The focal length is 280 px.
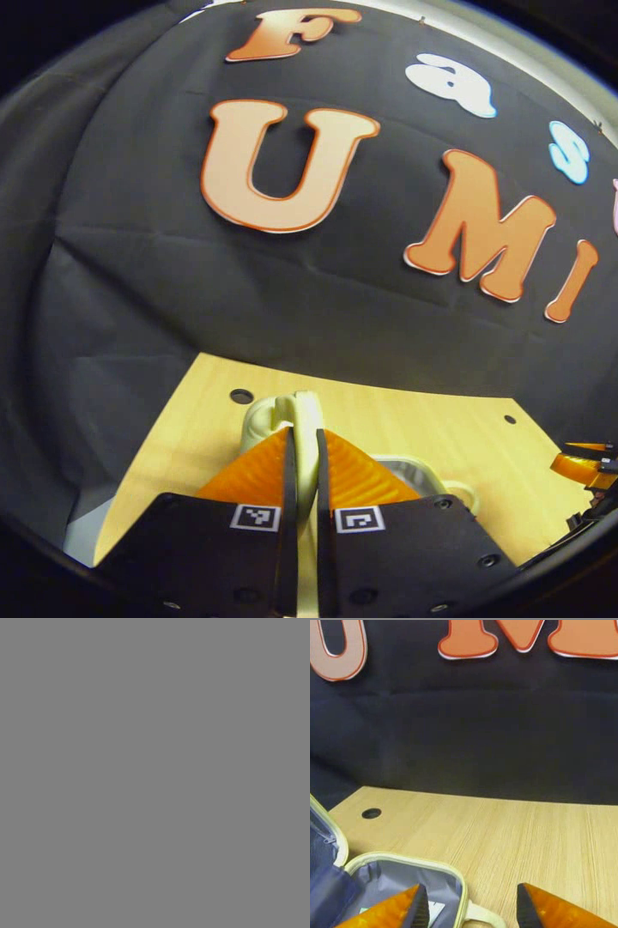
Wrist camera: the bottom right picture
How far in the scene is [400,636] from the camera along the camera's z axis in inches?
19.34

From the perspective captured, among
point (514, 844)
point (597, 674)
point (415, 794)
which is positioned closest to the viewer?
point (597, 674)

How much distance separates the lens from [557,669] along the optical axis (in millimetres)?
455

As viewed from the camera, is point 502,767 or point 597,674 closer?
point 597,674

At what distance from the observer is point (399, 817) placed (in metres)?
0.638

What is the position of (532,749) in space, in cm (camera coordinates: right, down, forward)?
(14.0, -6.0, 56.6)

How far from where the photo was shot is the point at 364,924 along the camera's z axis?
9.8cm

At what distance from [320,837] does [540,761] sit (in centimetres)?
45.3

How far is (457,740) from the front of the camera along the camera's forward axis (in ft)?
1.973

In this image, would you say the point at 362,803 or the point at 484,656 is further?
the point at 362,803

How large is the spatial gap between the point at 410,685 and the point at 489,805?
0.356 metres

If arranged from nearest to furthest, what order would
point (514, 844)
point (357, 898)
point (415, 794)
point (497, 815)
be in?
1. point (357, 898)
2. point (514, 844)
3. point (497, 815)
4. point (415, 794)

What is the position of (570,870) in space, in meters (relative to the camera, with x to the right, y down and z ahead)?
(0.186, 0.188, 0.436)

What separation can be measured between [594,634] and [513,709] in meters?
0.230

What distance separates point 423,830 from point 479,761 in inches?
8.32

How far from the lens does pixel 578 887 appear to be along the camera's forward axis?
1.298 ft

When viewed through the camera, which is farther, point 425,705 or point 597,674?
point 425,705

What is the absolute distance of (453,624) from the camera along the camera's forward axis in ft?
1.476

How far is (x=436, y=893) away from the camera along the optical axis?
38.4cm

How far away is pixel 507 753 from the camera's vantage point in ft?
1.925

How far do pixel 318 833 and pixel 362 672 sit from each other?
1.300 ft

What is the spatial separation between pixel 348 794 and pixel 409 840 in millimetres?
367

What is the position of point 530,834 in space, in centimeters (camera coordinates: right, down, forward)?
(13.5, 13.7, 54.5)
